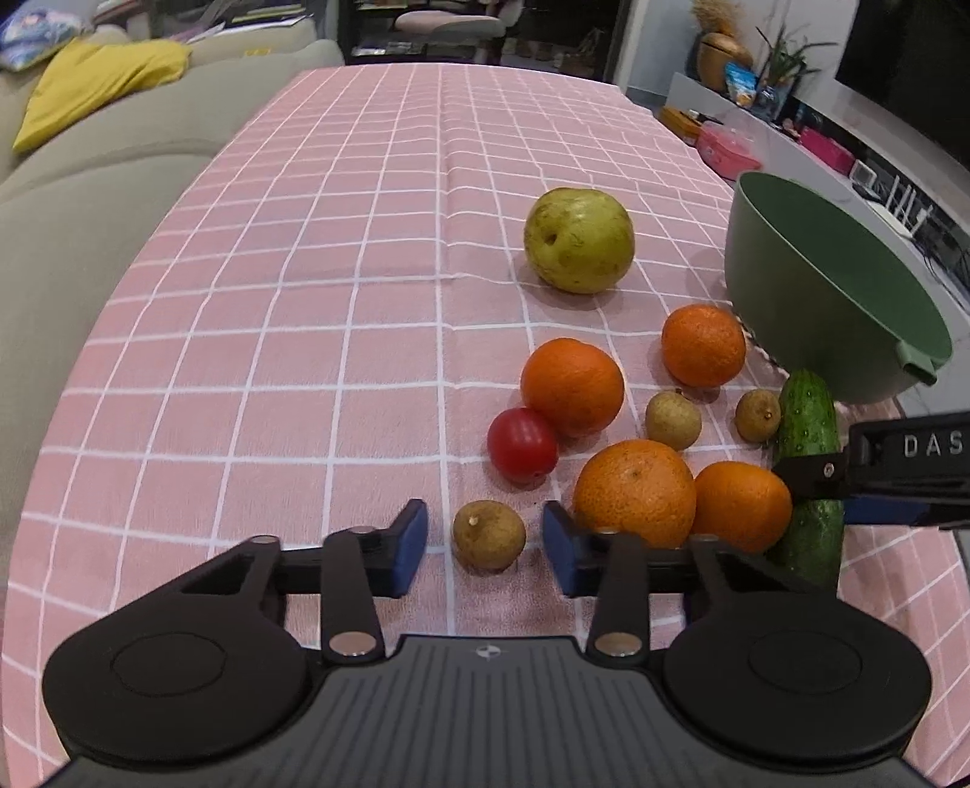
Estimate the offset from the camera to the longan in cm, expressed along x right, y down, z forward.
(0.1, 4.4, 14.6)
